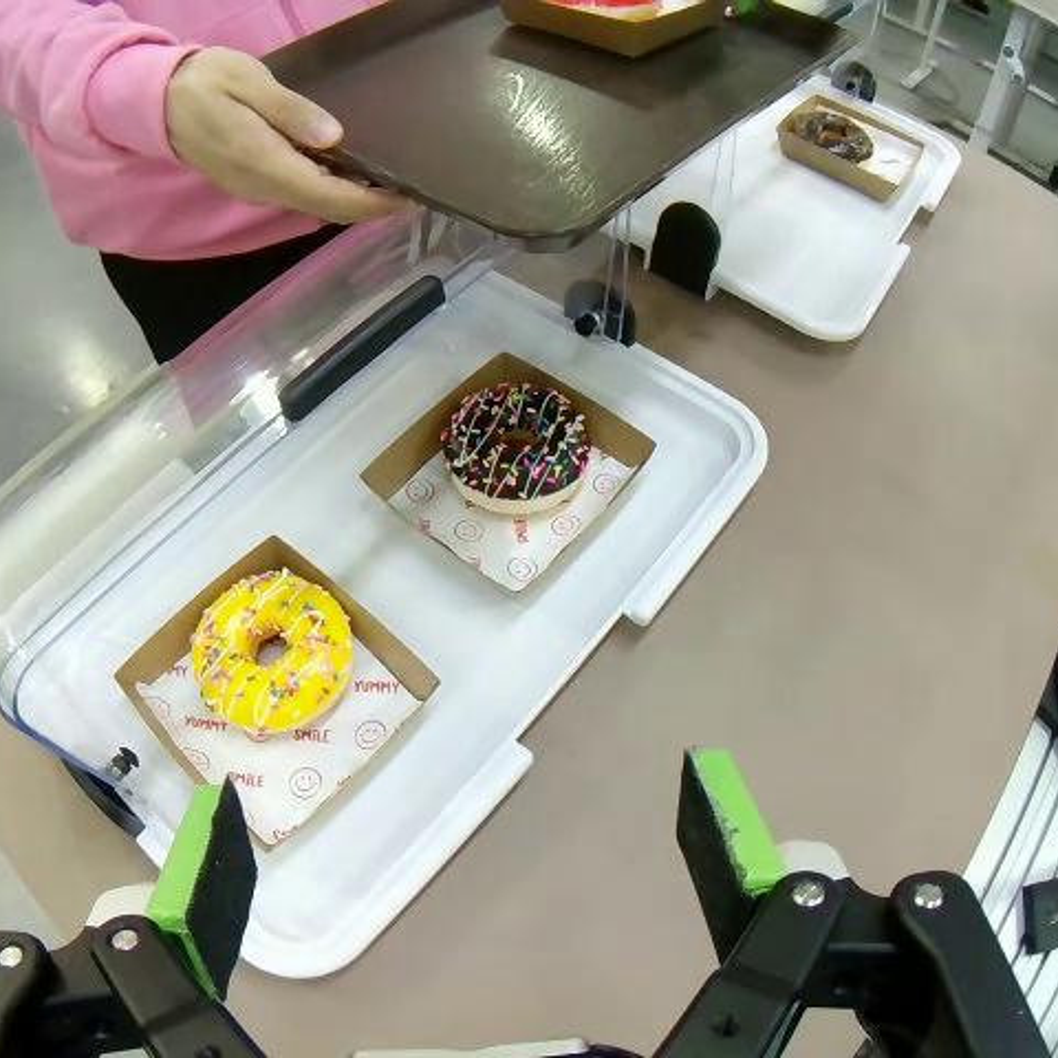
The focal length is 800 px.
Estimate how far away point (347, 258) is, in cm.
37.1
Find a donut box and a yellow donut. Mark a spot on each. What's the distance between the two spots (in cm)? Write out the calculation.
Donut box: at (898, 148), depth ≈ 71.0 cm
Yellow donut: at (267, 699), depth ≈ 41.9 cm
Gap across the image ≈ 79.6 cm
Depth gap = 71.0 − 41.9 = 29.1 cm
Total distance = √(gap across the image² + depth gap²) = √(79.6² + 29.1²) = 84.8 cm
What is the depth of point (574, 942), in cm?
37.8
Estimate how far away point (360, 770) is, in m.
0.417
